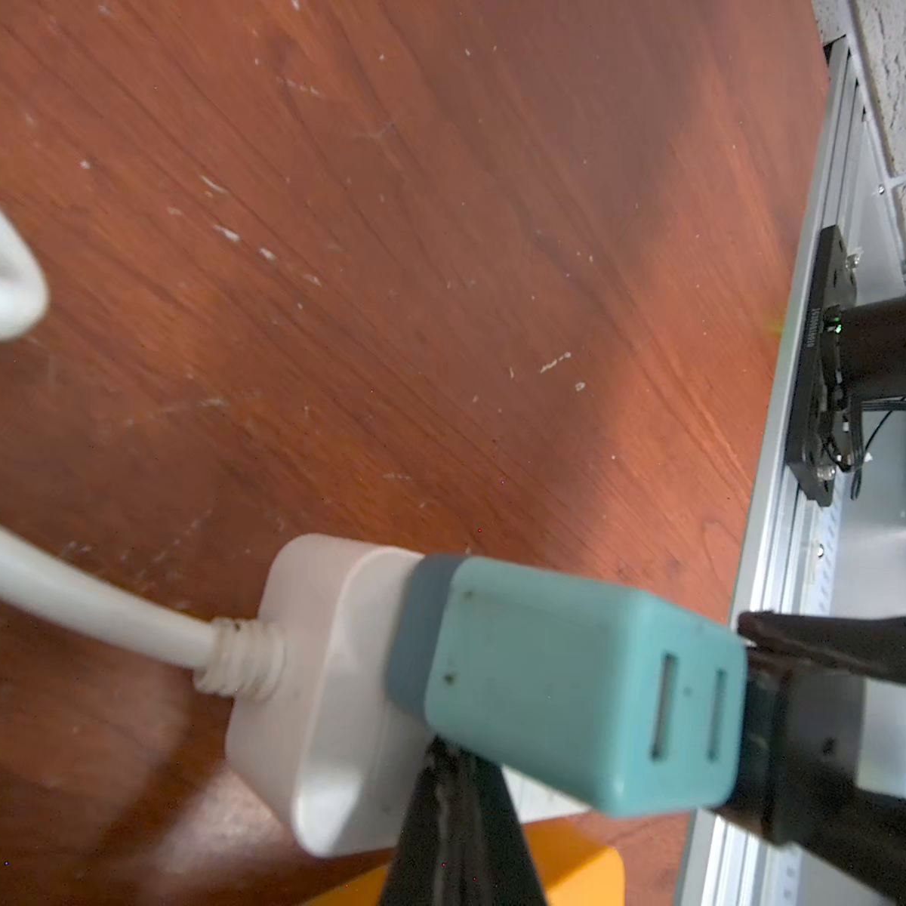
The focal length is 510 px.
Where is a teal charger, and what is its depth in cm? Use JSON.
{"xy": [556, 671], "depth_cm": 6.8}
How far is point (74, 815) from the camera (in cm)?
8.5
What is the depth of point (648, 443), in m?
0.21
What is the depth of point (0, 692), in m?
0.08
